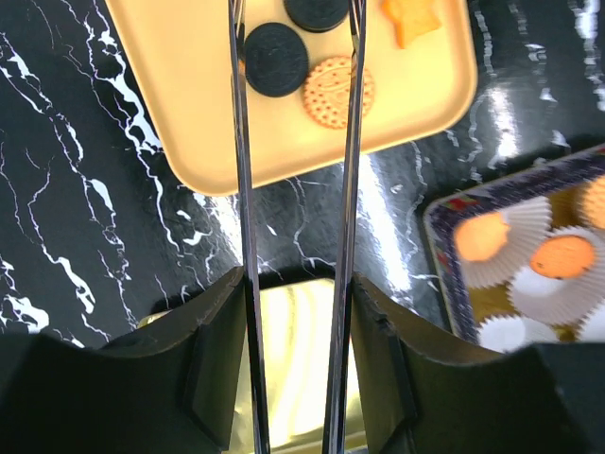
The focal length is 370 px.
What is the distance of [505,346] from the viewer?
0.28 m

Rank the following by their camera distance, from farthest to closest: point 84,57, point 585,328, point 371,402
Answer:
point 585,328, point 84,57, point 371,402

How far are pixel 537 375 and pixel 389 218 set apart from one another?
25.6cm

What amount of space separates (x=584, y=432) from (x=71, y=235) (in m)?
0.33

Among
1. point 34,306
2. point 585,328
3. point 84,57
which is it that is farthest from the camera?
point 34,306

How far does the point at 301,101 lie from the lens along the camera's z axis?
10.23 inches

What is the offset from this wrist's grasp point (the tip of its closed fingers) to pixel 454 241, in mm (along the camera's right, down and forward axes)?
(99, -12, 89)

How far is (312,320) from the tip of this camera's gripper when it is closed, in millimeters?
169

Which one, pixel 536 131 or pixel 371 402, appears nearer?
pixel 371 402

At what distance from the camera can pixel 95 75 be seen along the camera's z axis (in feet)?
0.85

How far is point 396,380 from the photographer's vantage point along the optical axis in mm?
76

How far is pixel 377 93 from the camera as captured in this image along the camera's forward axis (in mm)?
259

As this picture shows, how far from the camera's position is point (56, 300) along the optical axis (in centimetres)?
30.6

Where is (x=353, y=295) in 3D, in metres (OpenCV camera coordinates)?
(0.018, 0.024, 0.134)

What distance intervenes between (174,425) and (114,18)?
26.1 centimetres

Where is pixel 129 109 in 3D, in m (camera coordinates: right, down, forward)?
(-0.126, -0.088, 0.265)

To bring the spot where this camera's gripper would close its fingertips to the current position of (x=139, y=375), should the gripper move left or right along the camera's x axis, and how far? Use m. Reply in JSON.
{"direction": "left", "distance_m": 0.020}

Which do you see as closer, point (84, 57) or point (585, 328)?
point (84, 57)

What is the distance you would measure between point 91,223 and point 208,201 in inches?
3.76

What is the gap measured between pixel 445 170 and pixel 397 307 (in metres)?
0.20

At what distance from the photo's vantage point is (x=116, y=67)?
0.26 metres

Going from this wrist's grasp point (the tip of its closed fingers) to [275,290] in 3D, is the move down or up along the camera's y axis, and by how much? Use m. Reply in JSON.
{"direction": "down", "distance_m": 0.030}

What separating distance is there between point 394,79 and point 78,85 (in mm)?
224

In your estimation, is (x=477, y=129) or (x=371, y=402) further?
(x=477, y=129)

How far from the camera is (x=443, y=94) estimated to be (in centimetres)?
25.9

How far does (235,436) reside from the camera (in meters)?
0.34

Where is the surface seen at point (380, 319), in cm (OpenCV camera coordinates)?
(2.0, 2.3, 9.5)
